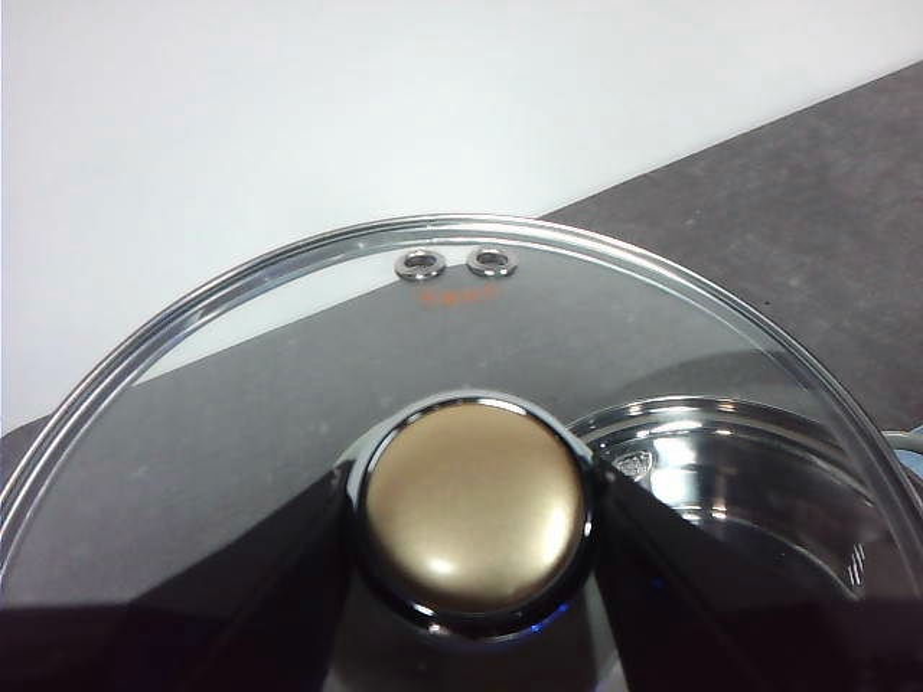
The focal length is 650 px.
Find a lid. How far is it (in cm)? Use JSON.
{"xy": [424, 453], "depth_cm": 11.2}
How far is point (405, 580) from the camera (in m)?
0.10
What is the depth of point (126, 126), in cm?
61.2
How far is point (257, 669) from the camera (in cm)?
8.0
